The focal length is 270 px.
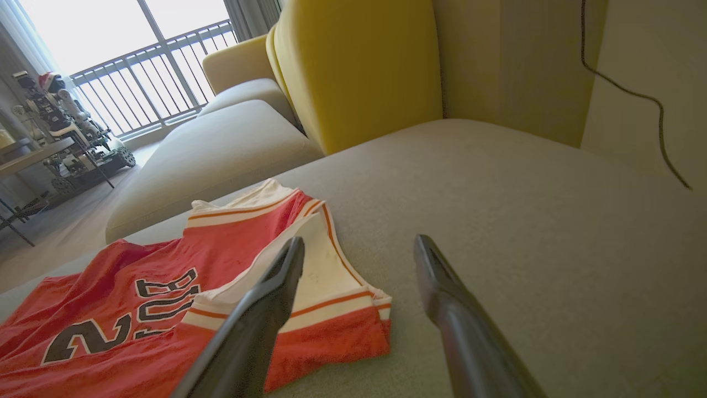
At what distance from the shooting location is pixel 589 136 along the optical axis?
1.886 ft

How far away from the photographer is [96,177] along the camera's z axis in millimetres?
2190

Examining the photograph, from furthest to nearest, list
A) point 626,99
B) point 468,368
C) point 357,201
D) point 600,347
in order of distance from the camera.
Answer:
1. point 626,99
2. point 357,201
3. point 600,347
4. point 468,368

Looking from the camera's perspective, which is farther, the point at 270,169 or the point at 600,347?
the point at 270,169

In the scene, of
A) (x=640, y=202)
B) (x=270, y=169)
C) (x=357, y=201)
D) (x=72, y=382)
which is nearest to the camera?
(x=72, y=382)

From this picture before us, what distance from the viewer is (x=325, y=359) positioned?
6.99 inches

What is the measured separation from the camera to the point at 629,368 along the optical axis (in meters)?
0.138

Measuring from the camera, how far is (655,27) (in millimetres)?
400

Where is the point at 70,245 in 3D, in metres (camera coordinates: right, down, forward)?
(-1.498, 0.258, 1.384)

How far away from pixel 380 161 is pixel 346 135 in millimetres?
270

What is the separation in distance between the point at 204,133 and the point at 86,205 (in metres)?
1.578

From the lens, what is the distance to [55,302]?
1.001 feet

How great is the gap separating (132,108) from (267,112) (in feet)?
9.155

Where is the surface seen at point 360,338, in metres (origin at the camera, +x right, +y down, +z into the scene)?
(0.004, 0.093, 0.180)

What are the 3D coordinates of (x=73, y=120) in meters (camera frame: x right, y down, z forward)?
(-2.201, -0.603, 2.045)

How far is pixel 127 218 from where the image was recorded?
630mm

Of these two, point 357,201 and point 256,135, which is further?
point 256,135

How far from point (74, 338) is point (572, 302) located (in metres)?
0.426

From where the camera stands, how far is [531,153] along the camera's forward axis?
324 mm

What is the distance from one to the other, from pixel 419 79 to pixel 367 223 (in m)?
0.450

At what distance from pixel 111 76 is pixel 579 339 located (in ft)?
12.693

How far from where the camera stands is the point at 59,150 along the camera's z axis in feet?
5.617

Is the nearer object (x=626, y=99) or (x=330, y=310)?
(x=330, y=310)
